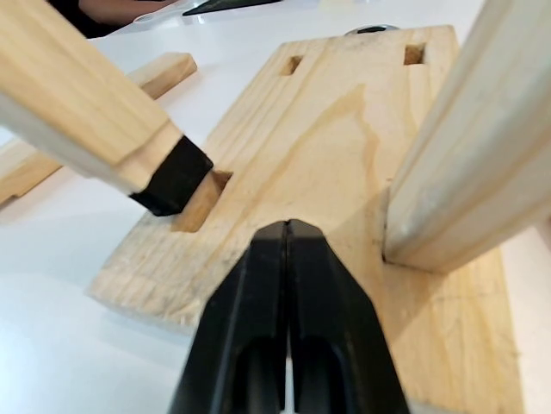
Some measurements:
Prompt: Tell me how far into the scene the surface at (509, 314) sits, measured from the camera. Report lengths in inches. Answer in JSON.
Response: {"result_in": 3.0}

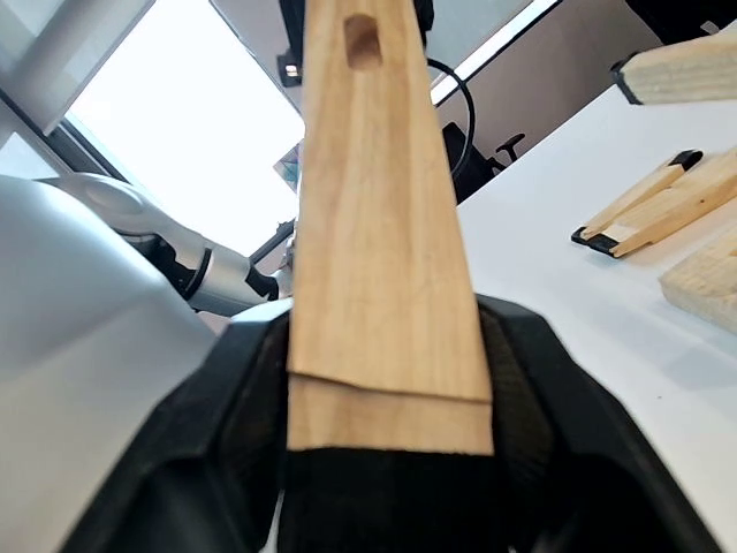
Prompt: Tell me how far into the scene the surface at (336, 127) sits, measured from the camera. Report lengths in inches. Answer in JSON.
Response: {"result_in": 3.7}

